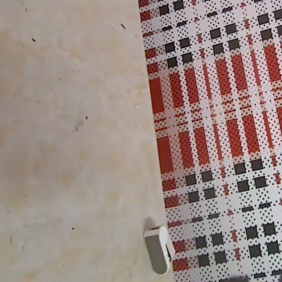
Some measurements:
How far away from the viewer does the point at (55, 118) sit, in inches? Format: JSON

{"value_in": 19.4}

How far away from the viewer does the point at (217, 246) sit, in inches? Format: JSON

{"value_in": 27.6}

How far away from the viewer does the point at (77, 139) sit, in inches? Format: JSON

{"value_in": 20.5}

